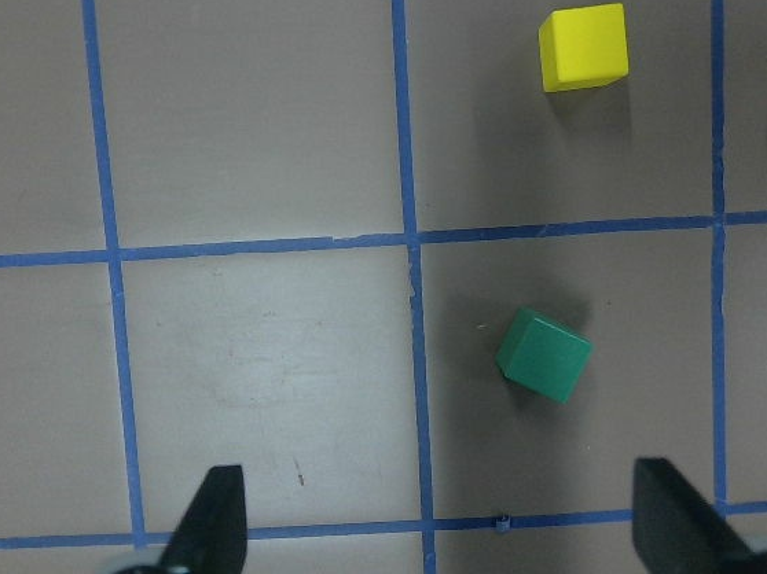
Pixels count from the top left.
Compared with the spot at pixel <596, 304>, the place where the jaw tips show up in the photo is lower.
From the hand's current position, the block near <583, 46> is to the right.
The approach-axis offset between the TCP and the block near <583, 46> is 30.2 centimeters.
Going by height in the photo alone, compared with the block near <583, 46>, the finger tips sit lower.
